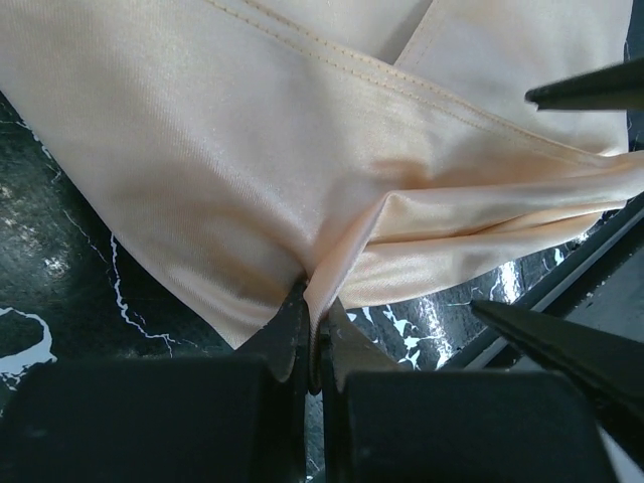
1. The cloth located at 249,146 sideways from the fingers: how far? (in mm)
22 mm left
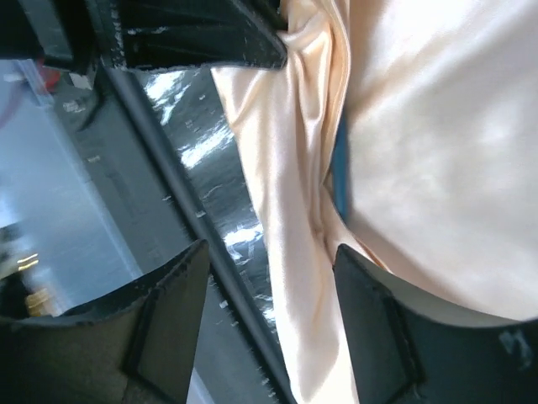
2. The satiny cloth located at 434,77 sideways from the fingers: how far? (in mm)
77 mm right
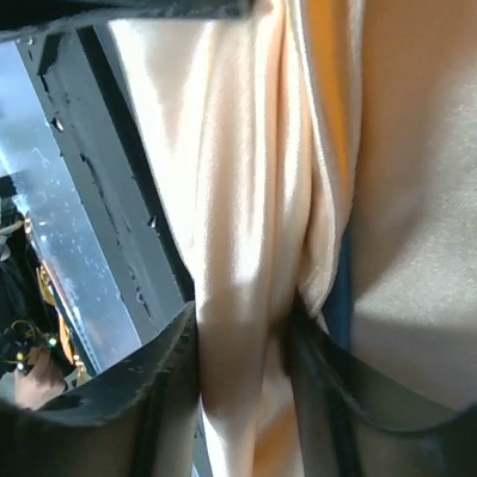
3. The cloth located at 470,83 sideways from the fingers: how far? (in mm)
38 mm right
